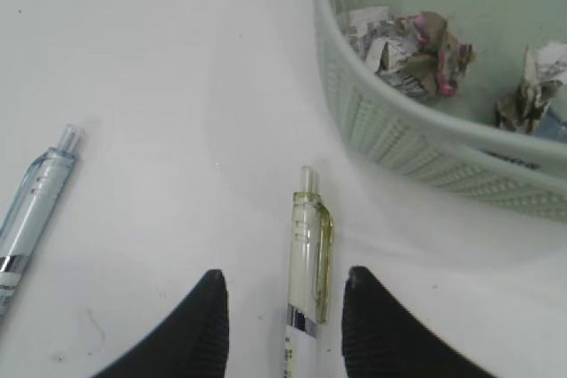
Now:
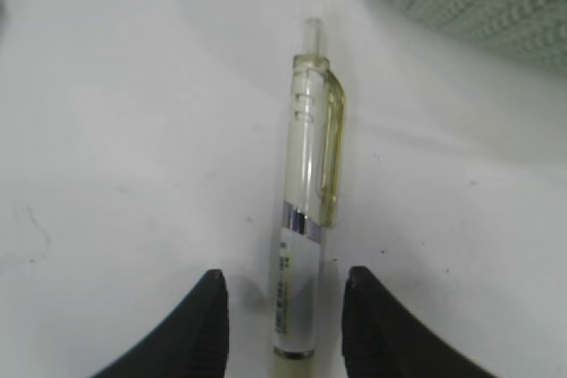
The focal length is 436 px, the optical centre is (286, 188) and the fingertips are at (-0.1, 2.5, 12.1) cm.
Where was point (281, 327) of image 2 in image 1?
out of view
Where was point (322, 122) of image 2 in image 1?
[316, 241]
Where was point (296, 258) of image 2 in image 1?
[297, 349]
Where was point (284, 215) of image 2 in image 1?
[288, 315]
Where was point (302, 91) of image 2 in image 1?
[300, 219]
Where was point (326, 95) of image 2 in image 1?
[318, 221]
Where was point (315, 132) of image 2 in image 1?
[310, 249]
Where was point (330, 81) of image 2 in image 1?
[321, 210]
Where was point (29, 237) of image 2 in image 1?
[88, 331]
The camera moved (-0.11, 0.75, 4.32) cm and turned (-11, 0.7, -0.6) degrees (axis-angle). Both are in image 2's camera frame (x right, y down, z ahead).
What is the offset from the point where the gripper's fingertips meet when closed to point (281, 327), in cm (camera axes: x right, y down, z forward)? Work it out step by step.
Same point in image 1: out of view, so can't triangulate
Estimated depth ≈ 12.2 cm
Right of the camera = (x - centre x) * depth / focal length = (281 - 286) * 12.2 / 436 = -0.1 cm
Down from the camera = (y - centre y) * depth / focal length = (327 - 188) * 12.2 / 436 = 3.9 cm
From the fingertips = (right, down, depth) - fingertips = (-0.1, 3.9, 12.2) - (-0.1, 2.5, 12.1) = (0.0, 1.4, 0.1) cm
Would the fingertips close on that exact spot? maybe
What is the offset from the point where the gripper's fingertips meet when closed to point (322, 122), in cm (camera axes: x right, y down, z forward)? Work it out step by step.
Same point in image 1: (316, 241)
Lens distortion: small
Without the rotation = (316, 241) rotated by (11, -0.7, 0.6) degrees = (310, 157)
Shift in y = 157 - 122 = 35 px
Pixels from centre = 157 - 188 = -31 px
Depth = (focal length * move down - pixels from centre * move ahead) / shift = (436 * 0.75 - (-31) * 4.32) / 35 = (327 - (-133.92)) / 35 = 460.92 / 35 = 13.2 cm
Right of the camera = (x - centre x) * depth / focal length = (322 - 286) * 13.2 / 436 = 1.1 cm
Down from the camera = (y - centre y) * depth / focal length = (122 - 188) * 13.2 / 436 = -2.0 cm
From the fingertips = (right, down, depth) - fingertips = (1.1, -2.0, 13.2) - (-0.1, 2.5, 12.1) = (1.2, -4.5, 1.1) cm
Would the fingertips close on that exact spot? no
